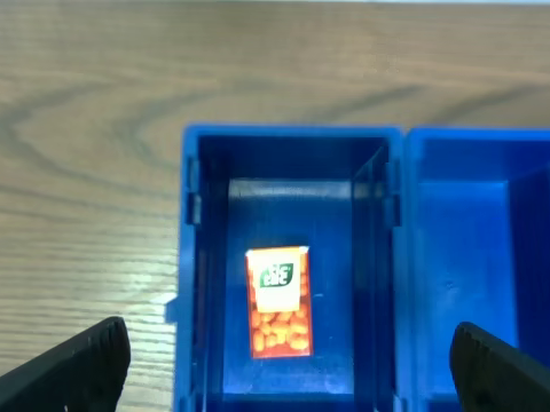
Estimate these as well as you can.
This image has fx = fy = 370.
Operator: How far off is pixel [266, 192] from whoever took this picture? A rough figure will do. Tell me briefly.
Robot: Roughly 24 centimetres.
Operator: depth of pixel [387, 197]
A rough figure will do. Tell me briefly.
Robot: Close to 16 centimetres.
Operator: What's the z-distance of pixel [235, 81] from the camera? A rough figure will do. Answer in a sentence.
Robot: That's 26 centimetres.
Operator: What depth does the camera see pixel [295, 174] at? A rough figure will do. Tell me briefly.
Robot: Close to 23 centimetres.
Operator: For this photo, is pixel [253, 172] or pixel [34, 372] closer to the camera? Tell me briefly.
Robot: Pixel [34, 372].
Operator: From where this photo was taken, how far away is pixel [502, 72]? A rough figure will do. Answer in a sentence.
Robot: The camera is 25 centimetres from pixel [502, 72].
